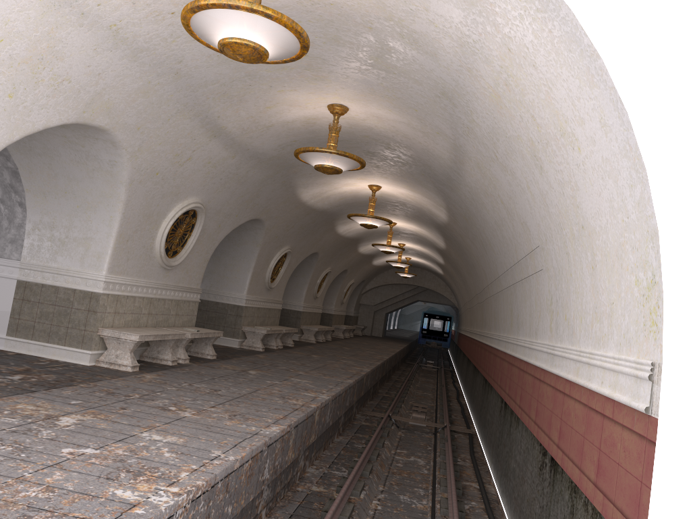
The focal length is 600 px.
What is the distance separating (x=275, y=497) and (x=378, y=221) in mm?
7177

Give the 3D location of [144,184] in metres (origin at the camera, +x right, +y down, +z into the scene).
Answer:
(-2.74, -1.02, 8.15)

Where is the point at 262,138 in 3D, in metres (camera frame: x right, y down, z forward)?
(-1.29, -1.87, 9.25)

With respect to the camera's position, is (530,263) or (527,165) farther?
(530,263)

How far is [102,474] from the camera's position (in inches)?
149

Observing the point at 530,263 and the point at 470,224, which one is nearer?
the point at 530,263

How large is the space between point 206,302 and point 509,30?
11.3m

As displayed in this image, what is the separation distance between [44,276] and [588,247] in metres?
7.08

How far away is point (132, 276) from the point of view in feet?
28.9

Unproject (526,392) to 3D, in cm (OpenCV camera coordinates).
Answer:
(208, 152, 686)

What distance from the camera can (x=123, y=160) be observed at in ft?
24.5

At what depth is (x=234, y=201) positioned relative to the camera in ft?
35.7

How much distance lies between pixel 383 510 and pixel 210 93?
559 centimetres

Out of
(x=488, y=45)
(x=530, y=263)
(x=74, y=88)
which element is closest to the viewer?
(x=488, y=45)

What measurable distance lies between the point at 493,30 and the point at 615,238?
1.69 meters

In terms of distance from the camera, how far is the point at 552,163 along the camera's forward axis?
4.67 m

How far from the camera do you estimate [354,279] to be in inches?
1088

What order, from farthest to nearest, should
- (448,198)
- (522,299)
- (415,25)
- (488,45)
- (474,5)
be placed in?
(448,198), (522,299), (415,25), (488,45), (474,5)

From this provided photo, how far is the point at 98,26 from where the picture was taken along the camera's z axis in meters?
5.43

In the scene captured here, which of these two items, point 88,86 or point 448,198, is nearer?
point 88,86

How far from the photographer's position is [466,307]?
23053mm

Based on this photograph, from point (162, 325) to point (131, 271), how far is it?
5.04 ft

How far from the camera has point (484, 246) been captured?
1083 centimetres
